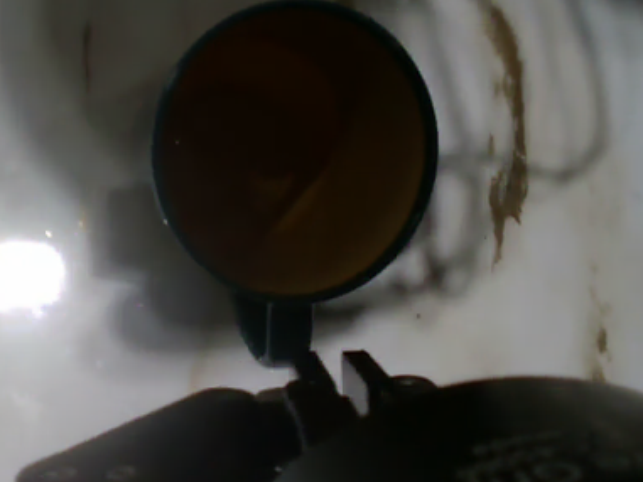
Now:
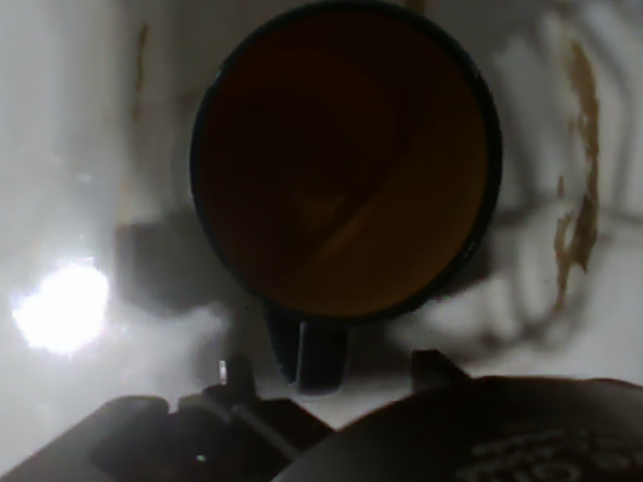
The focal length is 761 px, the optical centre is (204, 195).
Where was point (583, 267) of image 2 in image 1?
[516, 220]
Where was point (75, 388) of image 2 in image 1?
[50, 379]
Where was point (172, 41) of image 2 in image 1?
[115, 37]
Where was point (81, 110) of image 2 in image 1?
[32, 111]
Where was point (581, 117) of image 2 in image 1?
[505, 78]
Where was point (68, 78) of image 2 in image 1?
[16, 81]
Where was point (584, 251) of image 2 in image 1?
[516, 206]
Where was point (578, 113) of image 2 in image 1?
[502, 75]
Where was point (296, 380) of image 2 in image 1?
[265, 354]
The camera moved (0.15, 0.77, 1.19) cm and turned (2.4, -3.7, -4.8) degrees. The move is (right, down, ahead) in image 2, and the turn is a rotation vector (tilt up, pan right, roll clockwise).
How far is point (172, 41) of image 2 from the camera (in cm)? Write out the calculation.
Match in image 1: (115, 37)
Lens distortion: small
Without the rotation = (115, 37) rotated by (-2.4, 3.7, 4.8) degrees = (177, 66)
Parallax in y = 66 − 41 = 25 px
Pixels from centre = 66 − 195 = -129 px
Depth = (focal length × move down − pixels from centre × move ahead) ÷ parallax = (761 × 0.77 − (-129) × 1.19) ÷ 25 = (585.97 − (-153.51)) ÷ 25 = 739.48 ÷ 25 = 29.6 cm
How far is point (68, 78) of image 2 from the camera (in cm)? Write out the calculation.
Match in image 1: (16, 81)
Lens distortion: small
Without the rotation = (16, 81) rotated by (-2.4, 3.7, 4.8) degrees = (77, 102)
Parallax in y = 102 − 78 = 24 px
Pixels from centre = 102 − 195 = -93 px
Depth = (focal length × move down − pixels from centre × move ahead) ÷ parallax = (761 × 0.77 − (-93) × 1.19) ÷ 24 = (585.97 − (-110.67)) ÷ 24 = 696.64 ÷ 24 = 29.0 cm
